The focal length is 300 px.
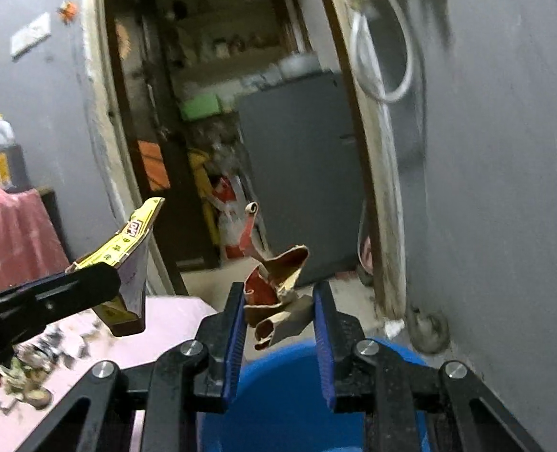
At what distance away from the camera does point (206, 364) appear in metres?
0.076

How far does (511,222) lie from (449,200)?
0.745ft

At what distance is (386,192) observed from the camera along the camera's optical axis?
31.36 inches

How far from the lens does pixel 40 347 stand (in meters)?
0.277

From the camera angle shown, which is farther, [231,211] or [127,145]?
[231,211]

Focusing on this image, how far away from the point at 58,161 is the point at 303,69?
100.7 centimetres

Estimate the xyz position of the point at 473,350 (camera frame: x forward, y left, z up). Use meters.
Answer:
(0.641, -0.549, -0.355)

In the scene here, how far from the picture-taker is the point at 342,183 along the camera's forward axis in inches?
45.28

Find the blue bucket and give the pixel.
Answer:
[283,398]

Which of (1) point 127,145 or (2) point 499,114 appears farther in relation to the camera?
(1) point 127,145

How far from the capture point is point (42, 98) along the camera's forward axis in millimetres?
587

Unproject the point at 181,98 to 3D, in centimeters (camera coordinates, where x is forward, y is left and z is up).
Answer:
(178.8, 66.3, 86.7)

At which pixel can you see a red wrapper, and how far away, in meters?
(278, 293), 0.117 meters

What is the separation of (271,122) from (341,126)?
0.911ft

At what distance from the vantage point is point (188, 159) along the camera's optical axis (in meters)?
1.530

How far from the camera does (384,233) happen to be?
33.46 inches

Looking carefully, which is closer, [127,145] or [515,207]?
[515,207]

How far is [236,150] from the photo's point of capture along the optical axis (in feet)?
5.314

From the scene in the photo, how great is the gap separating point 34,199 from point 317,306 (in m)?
0.806
